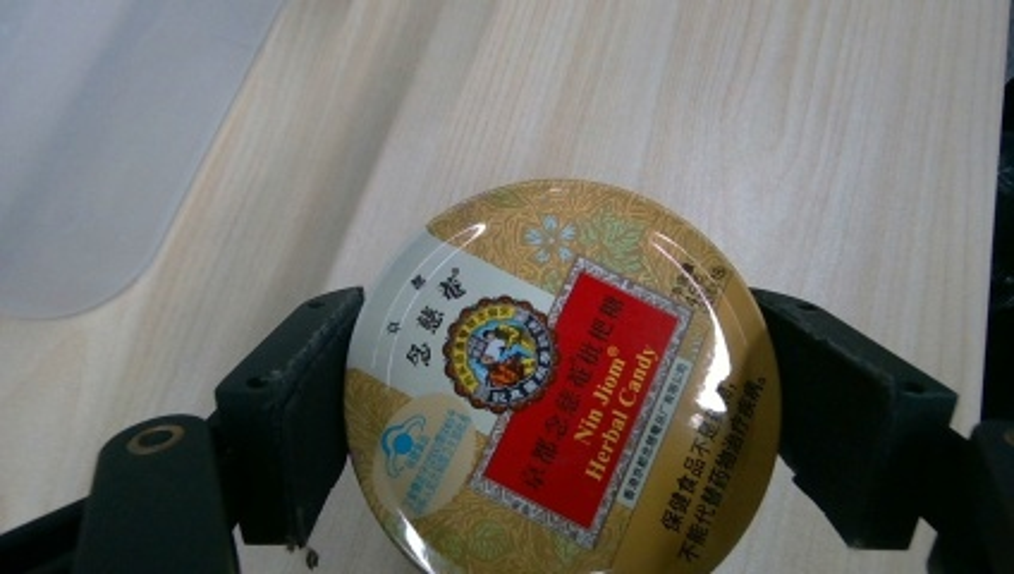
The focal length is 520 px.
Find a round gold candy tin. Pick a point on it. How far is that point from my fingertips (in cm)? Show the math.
Where the fingertips would meet: pixel (551, 321), depth: about 11.4 cm
Round gold candy tin: pixel (560, 381), depth: about 7.8 cm
Forward = object depth - fingertip depth = 7.8 - 11.4 = -3.6 cm
Right of the fingertips: about -0.2 cm
Down from the fingertips: about 0.7 cm
Straight-line distance = sqrt(forward^2 + right^2 + down^2) = sqrt((-3.6)^2 + (-0.2)^2 + 0.7^2) = 3.7 cm
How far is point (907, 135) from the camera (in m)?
0.159
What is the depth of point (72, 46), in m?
0.153
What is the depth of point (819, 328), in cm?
8.0
